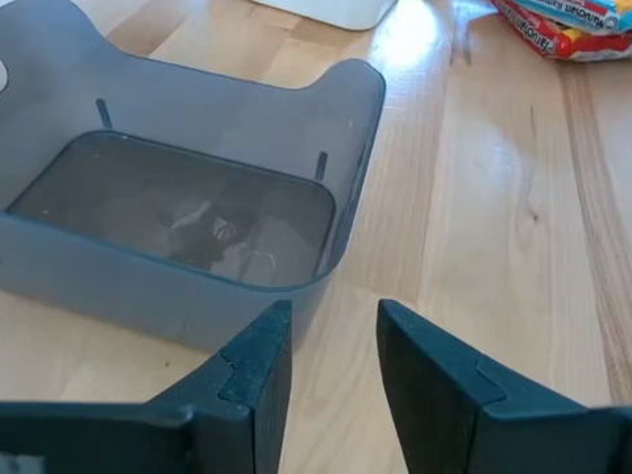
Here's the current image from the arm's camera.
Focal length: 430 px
- lateral correction for the grey tub at pixel (x=159, y=210): Left
- depth to the grey tub at pixel (x=159, y=210): 245 millimetres
